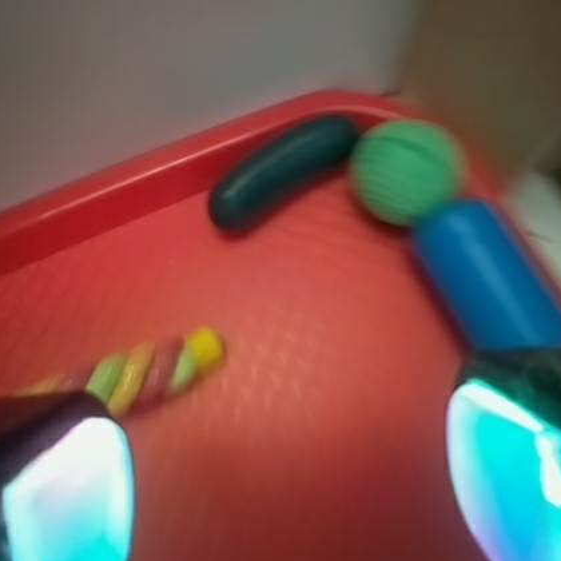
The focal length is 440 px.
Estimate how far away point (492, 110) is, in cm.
14.8
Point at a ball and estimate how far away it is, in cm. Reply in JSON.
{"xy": [405, 162], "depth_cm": 15.0}
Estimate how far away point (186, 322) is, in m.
0.159
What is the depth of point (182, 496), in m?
0.141
